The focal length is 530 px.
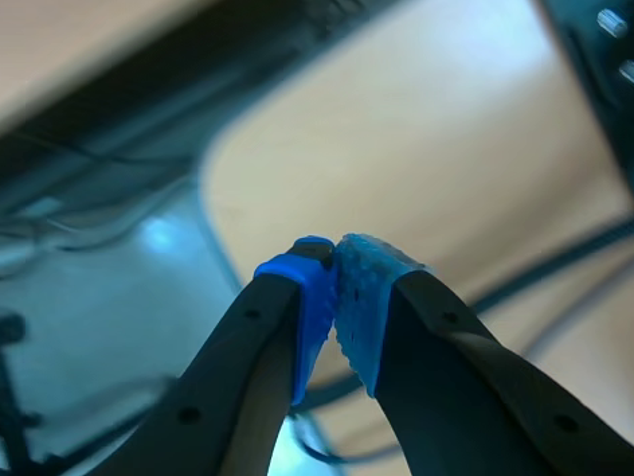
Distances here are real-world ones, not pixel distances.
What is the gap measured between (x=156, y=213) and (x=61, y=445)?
2.062 ft

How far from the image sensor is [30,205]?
24.67 inches

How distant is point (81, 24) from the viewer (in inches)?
13.55

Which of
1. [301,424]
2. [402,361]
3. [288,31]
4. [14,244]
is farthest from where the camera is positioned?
[14,244]

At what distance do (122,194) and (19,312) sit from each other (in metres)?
0.442

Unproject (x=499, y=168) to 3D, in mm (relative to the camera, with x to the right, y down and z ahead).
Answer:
(113, -43, 334)

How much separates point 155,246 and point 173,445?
3.783 ft

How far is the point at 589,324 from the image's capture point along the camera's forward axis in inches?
13.51

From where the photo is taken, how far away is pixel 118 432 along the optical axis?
3.670 ft

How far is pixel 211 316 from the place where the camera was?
118.5 centimetres

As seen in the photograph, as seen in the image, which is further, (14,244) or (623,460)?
(14,244)

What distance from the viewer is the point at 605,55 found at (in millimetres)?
309

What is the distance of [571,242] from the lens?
338 mm

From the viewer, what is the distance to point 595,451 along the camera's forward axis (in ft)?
0.211

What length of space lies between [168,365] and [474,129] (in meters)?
1.045

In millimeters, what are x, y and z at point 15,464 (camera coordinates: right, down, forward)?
(-561, 422, 942)

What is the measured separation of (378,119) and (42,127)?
0.348 m

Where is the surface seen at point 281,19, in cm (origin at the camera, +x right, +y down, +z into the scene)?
(-3.4, -20.6, 49.8)

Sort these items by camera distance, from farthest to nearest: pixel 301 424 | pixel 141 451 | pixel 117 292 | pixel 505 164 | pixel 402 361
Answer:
pixel 117 292, pixel 301 424, pixel 505 164, pixel 402 361, pixel 141 451

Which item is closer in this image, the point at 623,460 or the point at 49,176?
the point at 623,460

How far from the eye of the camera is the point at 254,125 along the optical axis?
1.097 ft

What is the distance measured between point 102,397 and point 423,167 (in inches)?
44.86

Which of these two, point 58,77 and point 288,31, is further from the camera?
point 288,31
